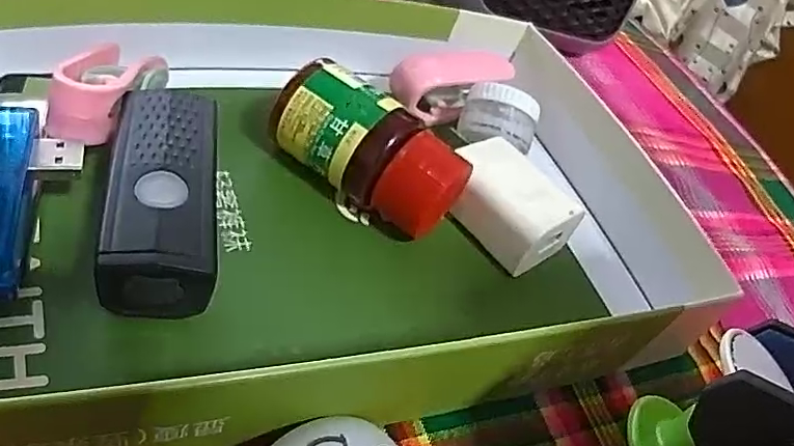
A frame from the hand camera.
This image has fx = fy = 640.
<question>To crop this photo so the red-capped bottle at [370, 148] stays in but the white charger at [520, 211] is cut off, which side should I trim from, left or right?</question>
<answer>right</answer>
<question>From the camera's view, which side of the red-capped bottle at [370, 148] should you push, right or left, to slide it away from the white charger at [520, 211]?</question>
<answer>right</answer>
